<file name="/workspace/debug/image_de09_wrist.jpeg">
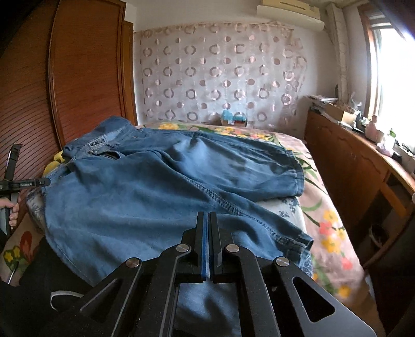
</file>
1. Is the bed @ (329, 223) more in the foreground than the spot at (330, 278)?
no
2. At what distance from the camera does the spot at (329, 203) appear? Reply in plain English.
From the viewpoint of this photo, the spot at (329, 203) is 61.2 centimeters away.
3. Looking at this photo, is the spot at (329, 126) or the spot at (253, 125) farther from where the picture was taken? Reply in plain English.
In this photo, of the spot at (329, 126) and the spot at (253, 125), the more distant one is the spot at (253, 125).
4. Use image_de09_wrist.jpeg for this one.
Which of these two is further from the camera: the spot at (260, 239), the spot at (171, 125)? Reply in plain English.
For the spot at (260, 239) versus the spot at (171, 125), the deeper object is the spot at (171, 125).
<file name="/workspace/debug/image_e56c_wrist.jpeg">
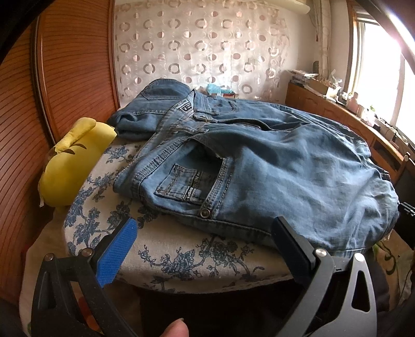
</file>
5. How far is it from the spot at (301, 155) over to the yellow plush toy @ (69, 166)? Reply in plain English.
The vector from the spot at (301, 155) to the yellow plush toy @ (69, 166) has a length of 52.3 centimeters.
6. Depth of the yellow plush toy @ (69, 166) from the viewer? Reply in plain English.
The range from the camera to the yellow plush toy @ (69, 166) is 31.9 centimeters.
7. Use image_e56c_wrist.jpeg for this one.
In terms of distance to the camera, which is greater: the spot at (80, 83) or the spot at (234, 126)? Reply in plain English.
Of the spot at (80, 83) and the spot at (234, 126), the more distant from the viewpoint is the spot at (80, 83).
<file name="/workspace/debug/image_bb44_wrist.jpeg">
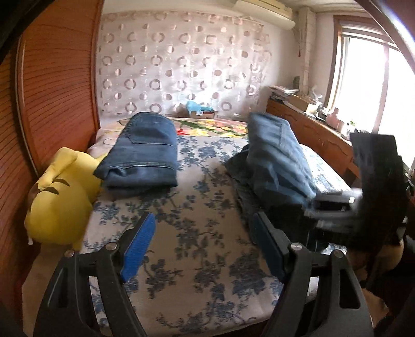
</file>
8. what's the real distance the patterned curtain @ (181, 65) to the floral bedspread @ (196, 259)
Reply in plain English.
The distance of the patterned curtain @ (181, 65) from the floral bedspread @ (196, 259) is about 207.2 centimeters.
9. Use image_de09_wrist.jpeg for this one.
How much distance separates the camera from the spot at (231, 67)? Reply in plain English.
The camera sees the spot at (231, 67) at a depth of 169.0 centimeters.
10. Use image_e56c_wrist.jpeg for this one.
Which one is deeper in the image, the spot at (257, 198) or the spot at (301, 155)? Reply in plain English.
Given the spot at (301, 155) and the spot at (257, 198), the farther one from the lens is the spot at (301, 155).
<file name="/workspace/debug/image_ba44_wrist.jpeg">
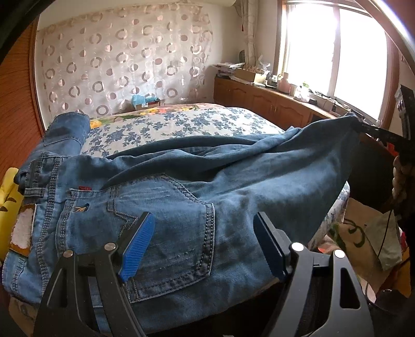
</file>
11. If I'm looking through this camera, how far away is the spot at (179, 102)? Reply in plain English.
Measured from the camera, the spot at (179, 102) is 203.0 centimeters away.
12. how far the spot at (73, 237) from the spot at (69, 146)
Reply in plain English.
The straight-line distance between the spot at (73, 237) and the spot at (69, 146) is 22.1 centimeters.
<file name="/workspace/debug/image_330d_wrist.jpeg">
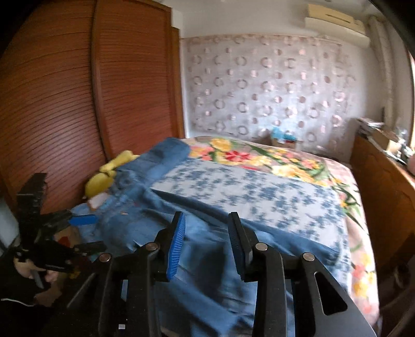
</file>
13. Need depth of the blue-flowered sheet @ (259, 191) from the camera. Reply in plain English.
The distance from the camera to the blue-flowered sheet @ (259, 191) is 40.0 centimeters.
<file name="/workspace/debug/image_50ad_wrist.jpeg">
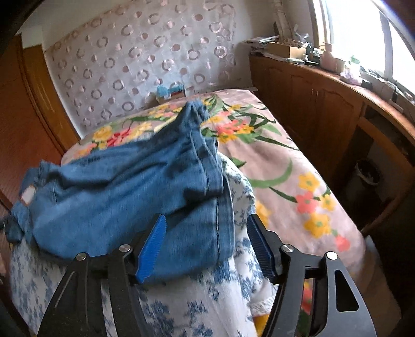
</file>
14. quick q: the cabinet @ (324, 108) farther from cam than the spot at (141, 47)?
no
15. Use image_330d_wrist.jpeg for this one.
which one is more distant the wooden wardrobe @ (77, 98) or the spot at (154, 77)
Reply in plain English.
Seen from the camera, of the wooden wardrobe @ (77, 98) and the spot at (154, 77) the further one is the spot at (154, 77).
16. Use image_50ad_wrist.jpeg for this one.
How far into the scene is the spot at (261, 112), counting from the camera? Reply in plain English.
Relative to the camera, the spot at (261, 112) sits at a depth of 90.1 centimeters.
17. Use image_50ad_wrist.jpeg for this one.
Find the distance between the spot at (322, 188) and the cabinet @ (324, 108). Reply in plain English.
distance from the spot at (322, 188) to the cabinet @ (324, 108) is roughly 70.7 centimeters
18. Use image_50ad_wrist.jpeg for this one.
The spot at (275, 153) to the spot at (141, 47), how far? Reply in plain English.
The straight-line distance between the spot at (275, 153) and the spot at (141, 47) is 183.7 centimeters.
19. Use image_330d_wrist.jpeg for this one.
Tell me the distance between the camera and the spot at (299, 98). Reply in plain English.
The picture puts the spot at (299, 98) at a depth of 158.3 centimeters.
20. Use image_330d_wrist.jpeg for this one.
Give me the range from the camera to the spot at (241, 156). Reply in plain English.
As far as I can tell, the spot at (241, 156) is 121.8 centimeters from the camera.
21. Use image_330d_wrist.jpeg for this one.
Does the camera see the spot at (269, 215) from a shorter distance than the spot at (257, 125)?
yes
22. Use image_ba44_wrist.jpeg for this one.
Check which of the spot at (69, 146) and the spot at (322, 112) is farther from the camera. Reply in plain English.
Of the spot at (69, 146) and the spot at (322, 112), the more remote from the camera is the spot at (322, 112).
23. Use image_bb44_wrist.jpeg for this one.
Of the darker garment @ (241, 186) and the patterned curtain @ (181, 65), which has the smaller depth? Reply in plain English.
Comparing the darker garment @ (241, 186) and the patterned curtain @ (181, 65), the smaller distance from the camera belongs to the darker garment.
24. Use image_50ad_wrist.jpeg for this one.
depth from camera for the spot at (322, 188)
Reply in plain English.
From the lens, the spot at (322, 188) is about 50.9 centimeters away.
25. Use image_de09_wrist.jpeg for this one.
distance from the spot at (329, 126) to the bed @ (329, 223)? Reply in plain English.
The actual distance between the spot at (329, 126) and the bed @ (329, 223) is close to 130.9 centimeters.
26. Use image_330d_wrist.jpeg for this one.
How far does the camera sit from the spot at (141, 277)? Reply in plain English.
The camera depth at the spot at (141, 277) is 5.2 centimeters.
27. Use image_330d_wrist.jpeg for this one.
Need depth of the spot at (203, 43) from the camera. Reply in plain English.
The distance from the camera to the spot at (203, 43) is 174.1 centimeters.
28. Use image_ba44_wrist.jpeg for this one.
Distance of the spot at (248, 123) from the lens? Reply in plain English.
Relative to the camera, the spot at (248, 123) sits at a depth of 44.6 centimeters.
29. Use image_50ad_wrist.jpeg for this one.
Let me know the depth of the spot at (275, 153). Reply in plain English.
Seen from the camera, the spot at (275, 153) lies at a depth of 65.6 centimeters.
